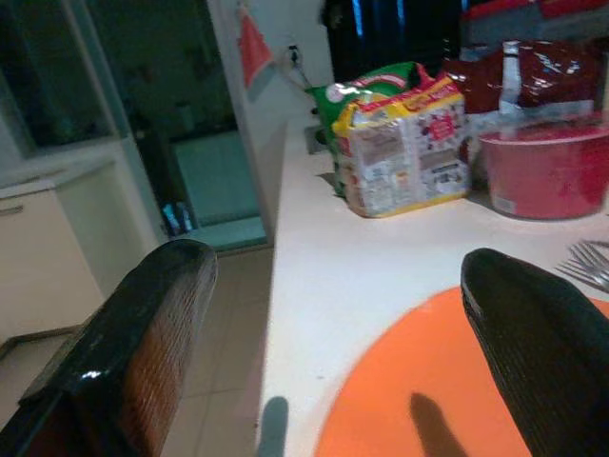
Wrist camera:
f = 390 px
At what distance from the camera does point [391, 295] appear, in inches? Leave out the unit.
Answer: 12.3
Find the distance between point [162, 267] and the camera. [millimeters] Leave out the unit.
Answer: 79
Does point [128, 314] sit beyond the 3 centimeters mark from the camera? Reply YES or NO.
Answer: YES
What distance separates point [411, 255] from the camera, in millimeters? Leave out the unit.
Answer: 371
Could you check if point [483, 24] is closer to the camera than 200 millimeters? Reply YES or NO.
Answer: NO
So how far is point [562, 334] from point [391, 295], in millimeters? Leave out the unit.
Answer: 252
